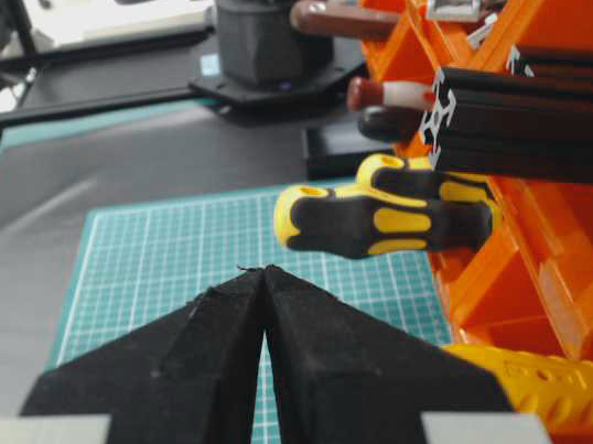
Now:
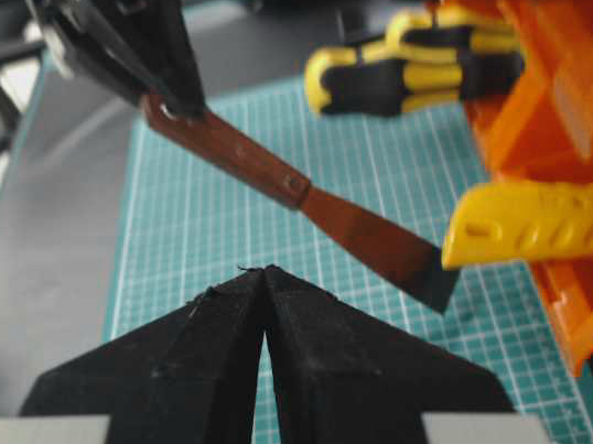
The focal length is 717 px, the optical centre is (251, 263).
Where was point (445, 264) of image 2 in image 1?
hidden
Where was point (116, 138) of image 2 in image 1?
[67, 226]
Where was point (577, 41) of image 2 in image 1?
[567, 232]
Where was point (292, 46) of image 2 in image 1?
[256, 156]
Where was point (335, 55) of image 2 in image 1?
[308, 189]
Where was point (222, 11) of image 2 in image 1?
[187, 110]
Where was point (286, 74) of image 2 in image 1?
[248, 185]
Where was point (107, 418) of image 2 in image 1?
on the gripper
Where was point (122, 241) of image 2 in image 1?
[61, 337]
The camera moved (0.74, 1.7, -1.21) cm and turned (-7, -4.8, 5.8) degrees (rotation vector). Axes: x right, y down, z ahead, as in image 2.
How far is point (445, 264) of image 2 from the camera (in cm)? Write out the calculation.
Same point in image 1: hidden, so can't triangulate
Depth by eye: about 23.0 cm
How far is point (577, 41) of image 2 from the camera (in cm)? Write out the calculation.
Same point in image 1: (567, 232)
Lens distortion: small
Without the rotation = (567, 232) rotated by (7, 4.8, -5.8) degrees = (638, 103)
Shift in y = 103 - 41 = 62 px
Pixels from centre = 103 - 263 = -160 px
Depth = (focal length * move down - pixels from centre * move ahead) / shift = (717 * 1.7 - (-160) * (-1.21)) / 62 = (1218.9 - 193.6) / 62 = 1025.3 / 62 = 16.5 cm
